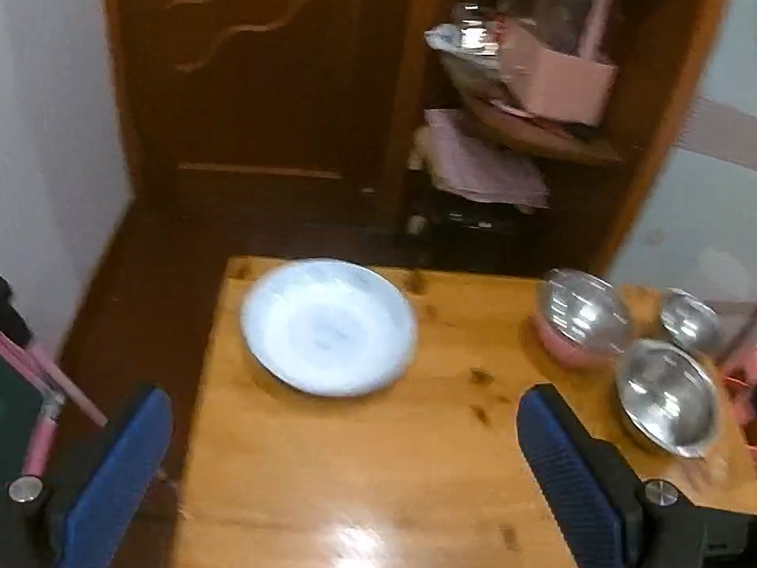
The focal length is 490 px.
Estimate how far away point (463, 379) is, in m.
0.508
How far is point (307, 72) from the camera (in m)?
1.339
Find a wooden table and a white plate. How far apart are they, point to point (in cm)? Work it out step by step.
Wooden table: at (382, 483), depth ≈ 41.8 cm
White plate: at (329, 326), depth ≈ 53.9 cm
Difference in the image plane ≈ 14.2 cm
Depth difference = 53.9 - 41.8 = 12.1 cm
Distance = √(difference in the image plane² + depth difference²) = √(14.2² + 12.1²) = 18.7 cm
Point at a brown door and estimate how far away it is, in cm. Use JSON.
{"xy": [264, 0], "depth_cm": 118.2}
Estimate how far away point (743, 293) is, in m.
1.058
